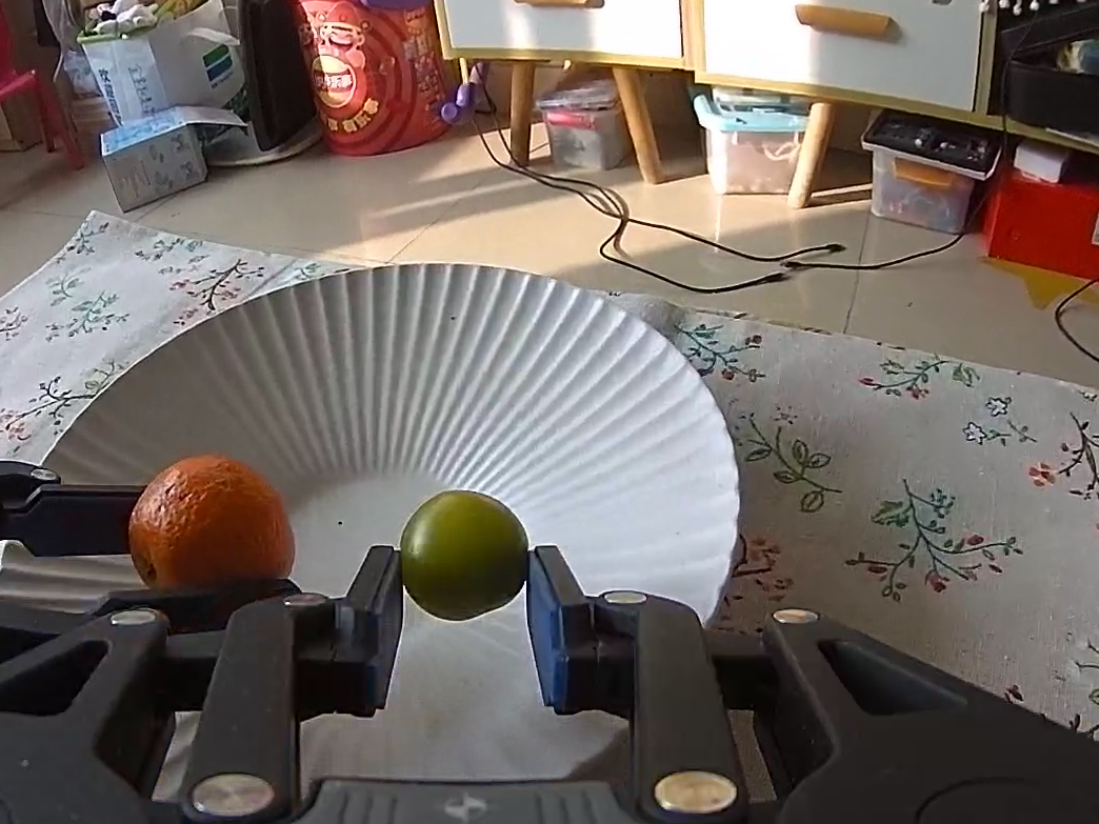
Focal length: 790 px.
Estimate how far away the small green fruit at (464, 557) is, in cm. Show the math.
Physical size ≈ 2.5 cm
Edge pixels: (464, 490), (464, 620)
Apparent size = 620 - 490 = 130 px
Distance from the camera = focal length * physical size / apparent size = 790 * 2.5 / 130 = 15.2 cm
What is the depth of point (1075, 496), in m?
0.196
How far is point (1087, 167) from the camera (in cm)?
72.8
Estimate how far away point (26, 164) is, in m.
1.805
